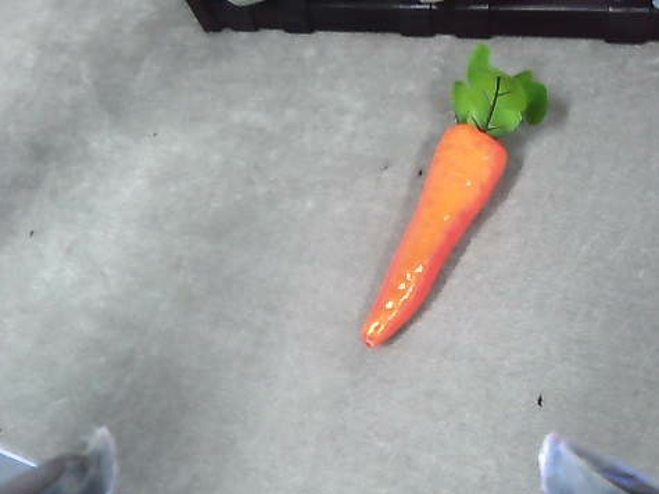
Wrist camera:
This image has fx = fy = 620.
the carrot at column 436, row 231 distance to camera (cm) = 35.4
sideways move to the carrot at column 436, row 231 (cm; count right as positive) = 5.9
